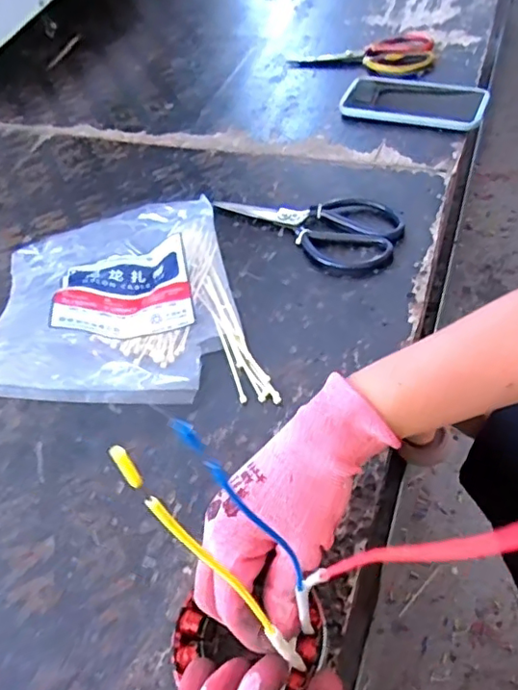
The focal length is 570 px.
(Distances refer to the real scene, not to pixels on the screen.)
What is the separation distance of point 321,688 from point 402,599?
64.5 centimetres

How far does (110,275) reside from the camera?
54.3 centimetres

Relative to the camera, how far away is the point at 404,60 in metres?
0.73

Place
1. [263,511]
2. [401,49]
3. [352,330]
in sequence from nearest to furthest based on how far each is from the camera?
[263,511] < [352,330] < [401,49]

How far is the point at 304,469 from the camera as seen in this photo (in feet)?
0.96

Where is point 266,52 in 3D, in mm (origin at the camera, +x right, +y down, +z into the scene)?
(14, -437, 856)

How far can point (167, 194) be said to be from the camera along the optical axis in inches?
25.48

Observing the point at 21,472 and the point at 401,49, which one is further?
the point at 401,49

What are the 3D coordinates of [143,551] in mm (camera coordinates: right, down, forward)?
(-77, 142, 400)

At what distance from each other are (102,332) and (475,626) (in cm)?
70.0

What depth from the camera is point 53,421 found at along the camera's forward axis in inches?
18.81

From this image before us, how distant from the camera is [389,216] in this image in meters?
0.55

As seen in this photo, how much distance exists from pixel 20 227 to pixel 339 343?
0.39 meters

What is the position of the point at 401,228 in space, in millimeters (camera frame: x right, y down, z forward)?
(140, -114, 541)

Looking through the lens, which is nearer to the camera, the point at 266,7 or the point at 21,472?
the point at 21,472

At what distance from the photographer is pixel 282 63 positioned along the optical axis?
815 mm

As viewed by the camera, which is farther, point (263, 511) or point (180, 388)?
point (180, 388)

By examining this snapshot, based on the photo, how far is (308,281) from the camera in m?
0.53

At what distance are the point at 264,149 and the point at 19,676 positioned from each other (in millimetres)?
549

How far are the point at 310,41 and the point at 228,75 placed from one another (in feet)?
0.49

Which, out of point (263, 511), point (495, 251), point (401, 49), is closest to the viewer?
point (263, 511)

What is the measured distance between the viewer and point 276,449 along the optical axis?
309 millimetres

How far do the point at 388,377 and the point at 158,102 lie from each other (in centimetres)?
62.1
